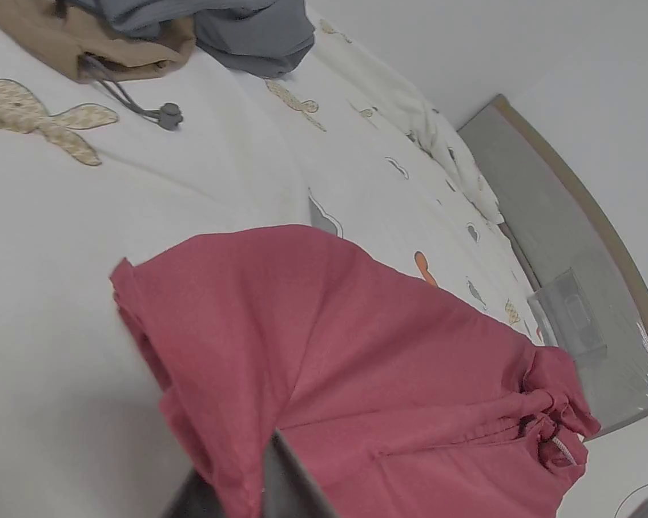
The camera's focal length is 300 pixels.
Question: Taking depth into account, what's the distance between the spot at pixel (362,40) and the spot at pixel (338,212)? Don't use digits.
Answer: one thousand ninety-five millimetres

Question: Taking depth into account, what's the distance between the spot at pixel (127,159) and the spot at pixel (132,478)? Don't use digits.
Answer: one hundred twenty-two millimetres

Question: Taking depth into account, what's the distance between the spot at pixel (92,51) and the spot at pixel (456,120)? Don't use digits.
Answer: one thousand six hundred ninety millimetres

